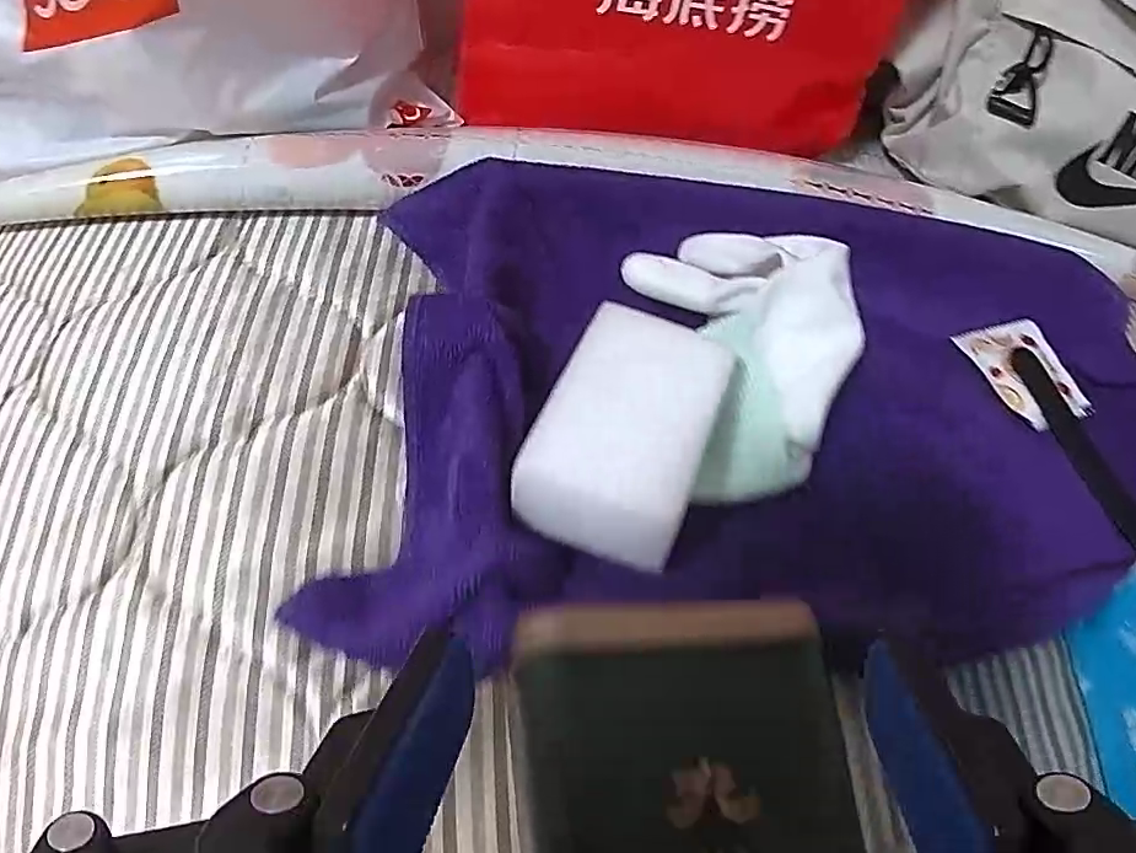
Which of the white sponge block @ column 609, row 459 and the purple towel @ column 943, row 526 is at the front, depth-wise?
The white sponge block.
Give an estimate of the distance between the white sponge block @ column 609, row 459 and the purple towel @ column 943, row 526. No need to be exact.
Approximately 15 centimeters.
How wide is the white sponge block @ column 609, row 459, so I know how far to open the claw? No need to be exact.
Approximately 5 centimeters.
